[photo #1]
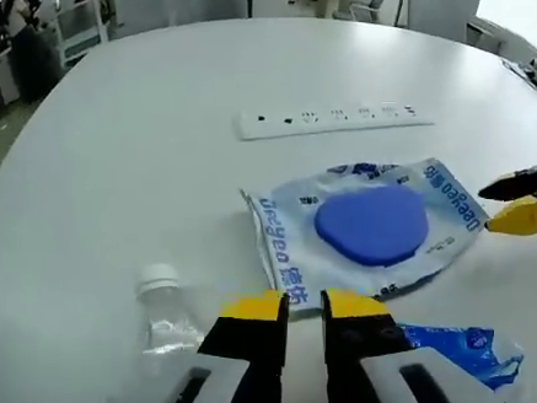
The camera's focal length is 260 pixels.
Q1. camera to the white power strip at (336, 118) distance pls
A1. Depth: 12.4 in.

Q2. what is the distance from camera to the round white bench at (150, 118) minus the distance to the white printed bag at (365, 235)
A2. It's 4.7 in farther away.

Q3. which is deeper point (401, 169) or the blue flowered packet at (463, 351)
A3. Point (401, 169) lies farther out.

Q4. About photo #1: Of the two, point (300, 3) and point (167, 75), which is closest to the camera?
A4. Closer: point (167, 75)

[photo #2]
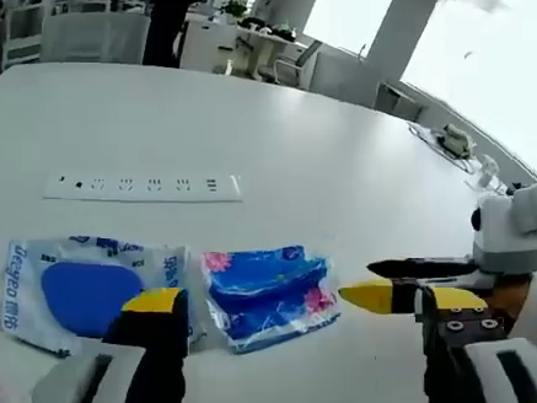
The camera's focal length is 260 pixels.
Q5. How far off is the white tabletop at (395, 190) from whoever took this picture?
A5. That's 21.1 in.

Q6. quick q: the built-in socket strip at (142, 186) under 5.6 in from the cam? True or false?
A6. False

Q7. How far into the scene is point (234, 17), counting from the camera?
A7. 107.6 in or so.

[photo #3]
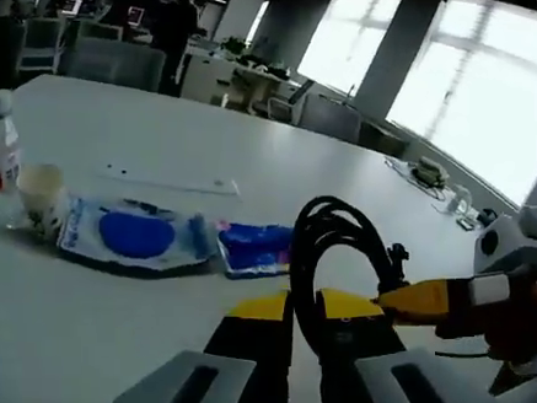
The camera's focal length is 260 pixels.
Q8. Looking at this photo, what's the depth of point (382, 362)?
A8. Its depth is about 2.2 in.

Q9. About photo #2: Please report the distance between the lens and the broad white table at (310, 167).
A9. Looks like 19.6 in.

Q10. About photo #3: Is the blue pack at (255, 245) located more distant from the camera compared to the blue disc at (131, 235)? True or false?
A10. True

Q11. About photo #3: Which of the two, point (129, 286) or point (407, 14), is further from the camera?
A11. Point (407, 14), by depth.

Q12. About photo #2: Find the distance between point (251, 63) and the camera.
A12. 147.4 in.

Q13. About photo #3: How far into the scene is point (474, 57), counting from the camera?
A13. Estimated at 62.7 in.

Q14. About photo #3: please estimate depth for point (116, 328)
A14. It's 8.4 in away.

